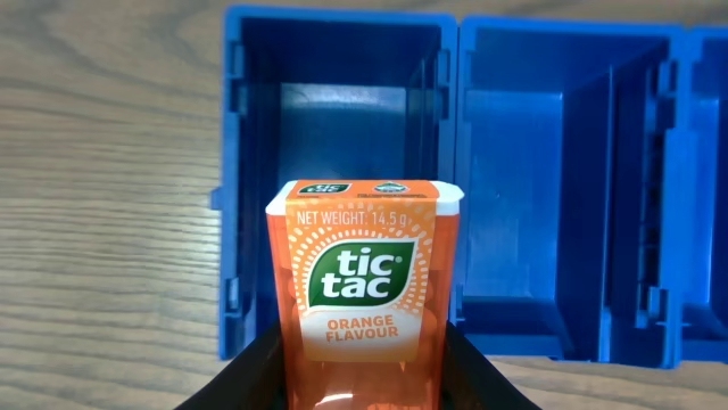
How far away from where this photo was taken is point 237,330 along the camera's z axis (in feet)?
0.524

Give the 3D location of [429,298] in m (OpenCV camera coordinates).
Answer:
(0.015, 0.018, 0.073)

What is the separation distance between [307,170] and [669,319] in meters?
0.194

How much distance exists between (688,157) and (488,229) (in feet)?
0.341

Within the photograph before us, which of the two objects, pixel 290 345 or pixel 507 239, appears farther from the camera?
pixel 507 239

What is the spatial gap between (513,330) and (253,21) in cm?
21.0

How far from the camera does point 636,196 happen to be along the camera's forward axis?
17.5 centimetres

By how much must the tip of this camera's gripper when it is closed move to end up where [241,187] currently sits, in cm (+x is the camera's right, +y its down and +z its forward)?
(-4.8, -4.4, 5.9)

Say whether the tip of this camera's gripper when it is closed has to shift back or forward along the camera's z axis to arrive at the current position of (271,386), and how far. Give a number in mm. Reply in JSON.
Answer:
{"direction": "back", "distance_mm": 19}

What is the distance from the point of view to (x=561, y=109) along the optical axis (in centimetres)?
23.3

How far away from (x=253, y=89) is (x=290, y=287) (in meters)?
0.119

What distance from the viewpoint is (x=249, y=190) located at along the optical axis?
16.6cm

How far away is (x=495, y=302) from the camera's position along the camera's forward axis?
235 millimetres

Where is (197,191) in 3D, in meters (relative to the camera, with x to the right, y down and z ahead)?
(-0.102, -0.009, 0.236)

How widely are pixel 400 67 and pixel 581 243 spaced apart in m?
0.144

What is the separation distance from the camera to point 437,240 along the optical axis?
0.233 feet

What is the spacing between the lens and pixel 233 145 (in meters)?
0.150

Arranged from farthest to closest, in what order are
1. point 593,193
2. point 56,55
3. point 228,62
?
point 56,55, point 593,193, point 228,62

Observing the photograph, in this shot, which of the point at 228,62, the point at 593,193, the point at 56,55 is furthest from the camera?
the point at 56,55

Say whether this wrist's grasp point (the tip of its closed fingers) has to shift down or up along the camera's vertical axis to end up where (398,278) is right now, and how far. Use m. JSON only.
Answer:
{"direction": "up", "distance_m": 0.022}

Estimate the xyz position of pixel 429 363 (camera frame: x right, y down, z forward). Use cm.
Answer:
(1.5, 3.3, 7.7)

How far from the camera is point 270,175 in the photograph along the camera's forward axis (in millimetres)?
204

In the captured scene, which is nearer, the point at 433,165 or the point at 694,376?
the point at 433,165

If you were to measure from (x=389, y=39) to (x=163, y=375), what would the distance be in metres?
0.242

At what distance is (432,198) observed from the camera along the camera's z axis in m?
0.070

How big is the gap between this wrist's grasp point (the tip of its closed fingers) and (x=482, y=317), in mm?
154

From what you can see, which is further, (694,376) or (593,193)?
(694,376)
